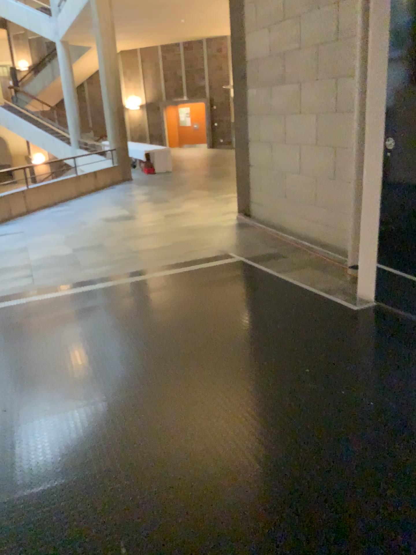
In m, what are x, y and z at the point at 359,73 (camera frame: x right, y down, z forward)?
(1.27, -1.65, 3.89)

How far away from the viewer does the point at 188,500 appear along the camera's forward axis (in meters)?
1.96

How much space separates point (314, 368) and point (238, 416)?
0.68 meters

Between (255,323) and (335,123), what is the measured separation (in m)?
2.18

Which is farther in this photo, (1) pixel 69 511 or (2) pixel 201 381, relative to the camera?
(2) pixel 201 381

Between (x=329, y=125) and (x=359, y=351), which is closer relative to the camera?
(x=359, y=351)

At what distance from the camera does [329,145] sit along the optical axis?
184 inches

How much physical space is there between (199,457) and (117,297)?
8.67ft

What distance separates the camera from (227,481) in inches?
81.0

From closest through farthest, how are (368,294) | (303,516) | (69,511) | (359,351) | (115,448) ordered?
(303,516), (69,511), (115,448), (359,351), (368,294)

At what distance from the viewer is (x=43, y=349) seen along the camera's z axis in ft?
12.0

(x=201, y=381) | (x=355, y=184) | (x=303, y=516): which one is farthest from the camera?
(x=355, y=184)

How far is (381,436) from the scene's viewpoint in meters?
2.26

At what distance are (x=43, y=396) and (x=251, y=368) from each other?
133cm

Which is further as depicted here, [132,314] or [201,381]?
[132,314]

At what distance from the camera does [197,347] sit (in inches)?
134

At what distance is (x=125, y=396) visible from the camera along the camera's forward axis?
2830mm

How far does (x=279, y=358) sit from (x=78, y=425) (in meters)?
1.36

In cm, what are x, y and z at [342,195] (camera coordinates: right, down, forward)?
(135, -76, 466)

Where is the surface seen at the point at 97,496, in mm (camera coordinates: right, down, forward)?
(-480, 984, 2037)

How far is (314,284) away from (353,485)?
107 inches

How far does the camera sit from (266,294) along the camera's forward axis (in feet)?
14.3

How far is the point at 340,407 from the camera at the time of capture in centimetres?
251
